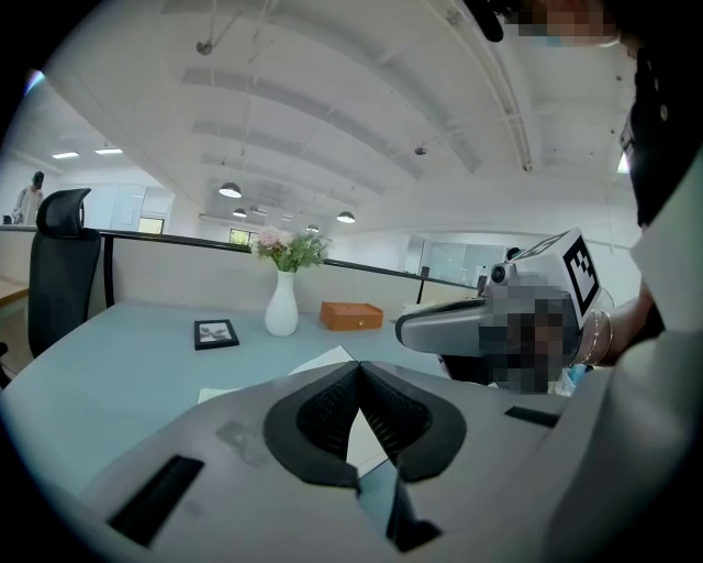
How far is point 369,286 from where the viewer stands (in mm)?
961

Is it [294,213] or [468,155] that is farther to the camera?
[294,213]

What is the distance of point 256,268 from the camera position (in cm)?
60.6

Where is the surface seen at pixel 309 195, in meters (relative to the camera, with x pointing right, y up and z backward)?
(-1.519, 2.850, -5.026)

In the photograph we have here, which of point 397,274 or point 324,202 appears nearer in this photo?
point 397,274

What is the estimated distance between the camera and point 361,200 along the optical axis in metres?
5.355

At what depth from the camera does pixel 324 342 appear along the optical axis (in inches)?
20.00

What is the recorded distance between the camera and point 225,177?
133.46 inches

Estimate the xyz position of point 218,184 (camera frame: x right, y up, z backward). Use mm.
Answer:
(-3868, 2744, -3492)

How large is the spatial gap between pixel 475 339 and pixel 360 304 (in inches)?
28.98

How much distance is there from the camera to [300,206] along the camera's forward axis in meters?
5.460

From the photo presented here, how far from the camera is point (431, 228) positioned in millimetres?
3727

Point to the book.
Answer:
(331, 360)

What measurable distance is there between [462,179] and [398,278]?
379.6cm

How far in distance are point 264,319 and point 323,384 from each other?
597 mm

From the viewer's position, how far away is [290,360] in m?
0.377

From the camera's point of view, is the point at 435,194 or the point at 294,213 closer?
the point at 435,194

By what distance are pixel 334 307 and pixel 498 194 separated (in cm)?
401.9
